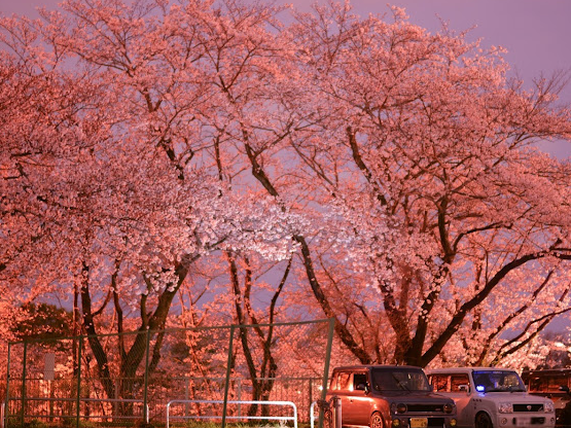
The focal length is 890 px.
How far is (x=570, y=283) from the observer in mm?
36628

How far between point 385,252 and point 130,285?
9.66 meters

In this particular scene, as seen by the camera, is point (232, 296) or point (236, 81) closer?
point (236, 81)

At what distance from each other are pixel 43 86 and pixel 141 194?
425 centimetres

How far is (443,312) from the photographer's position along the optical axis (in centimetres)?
3434

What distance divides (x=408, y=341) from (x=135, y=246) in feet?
34.0

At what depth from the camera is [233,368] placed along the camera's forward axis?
34.0 metres

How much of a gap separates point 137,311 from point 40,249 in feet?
62.8

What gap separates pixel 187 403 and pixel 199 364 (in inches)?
741

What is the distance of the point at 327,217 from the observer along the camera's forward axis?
101 ft

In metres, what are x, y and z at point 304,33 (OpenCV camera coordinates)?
(0.68, -6.59, 32.57)

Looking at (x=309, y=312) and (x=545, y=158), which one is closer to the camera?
(x=545, y=158)

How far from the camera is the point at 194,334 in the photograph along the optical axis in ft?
128

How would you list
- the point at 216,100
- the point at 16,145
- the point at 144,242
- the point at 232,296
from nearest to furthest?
the point at 16,145, the point at 144,242, the point at 216,100, the point at 232,296

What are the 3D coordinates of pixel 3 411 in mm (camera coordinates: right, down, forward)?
(-7814, 5466, 24899)

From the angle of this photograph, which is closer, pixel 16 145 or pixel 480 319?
pixel 16 145

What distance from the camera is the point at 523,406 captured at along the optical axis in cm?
2166

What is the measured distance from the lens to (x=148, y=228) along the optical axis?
26562mm

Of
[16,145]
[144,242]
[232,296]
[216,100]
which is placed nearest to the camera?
[16,145]

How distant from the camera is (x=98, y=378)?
2264 centimetres

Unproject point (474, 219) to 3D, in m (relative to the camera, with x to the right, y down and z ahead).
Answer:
(7.15, 0.21, 33.39)

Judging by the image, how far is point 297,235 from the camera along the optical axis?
31325 mm

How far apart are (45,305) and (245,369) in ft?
85.3
